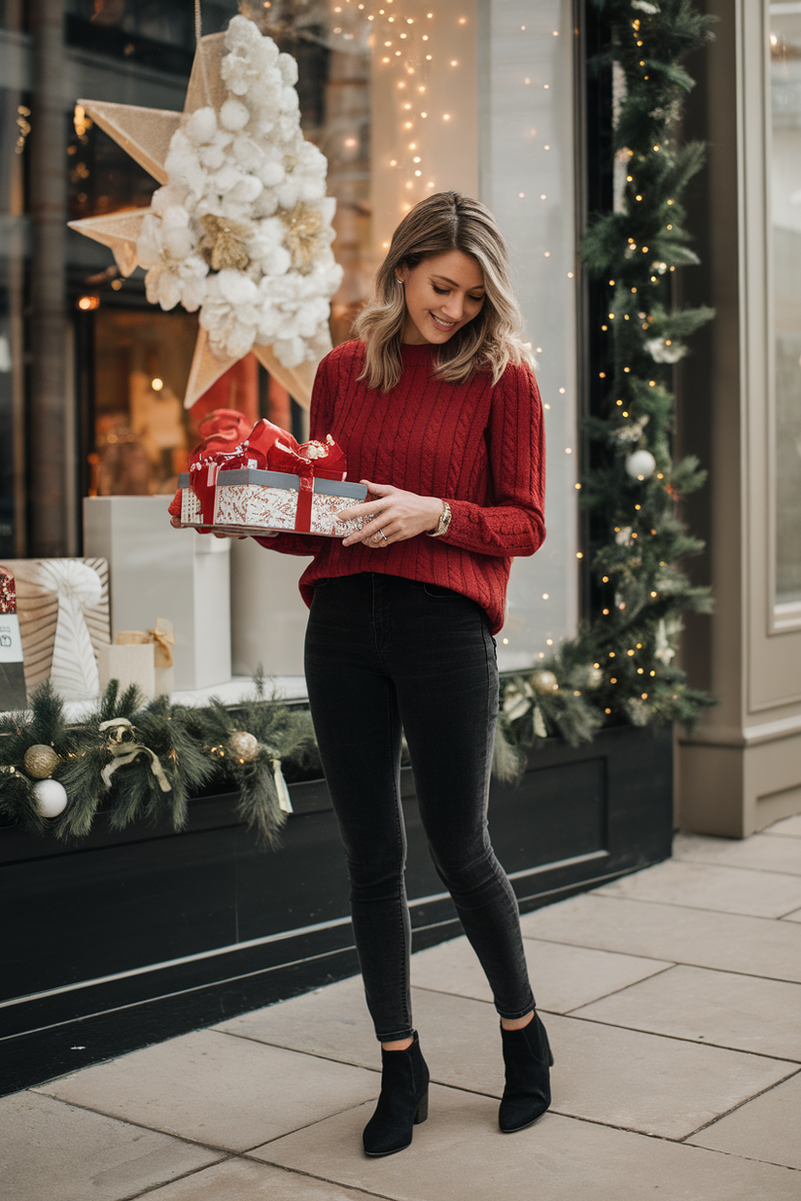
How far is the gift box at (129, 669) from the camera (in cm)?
305.5
